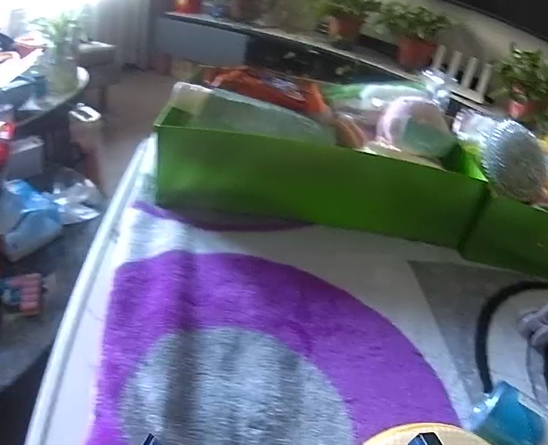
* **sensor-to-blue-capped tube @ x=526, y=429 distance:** 7.2 inches.
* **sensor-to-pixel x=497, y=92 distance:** 56.3 inches.
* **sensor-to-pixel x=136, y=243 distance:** 11.8 inches.
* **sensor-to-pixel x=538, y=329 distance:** 11.1 inches.
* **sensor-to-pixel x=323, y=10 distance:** 67.4 inches.
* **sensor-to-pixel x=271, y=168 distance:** 13.0 inches.
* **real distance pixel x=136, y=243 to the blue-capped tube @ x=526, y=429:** 10.7 inches.
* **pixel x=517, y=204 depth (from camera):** 12.7 inches.
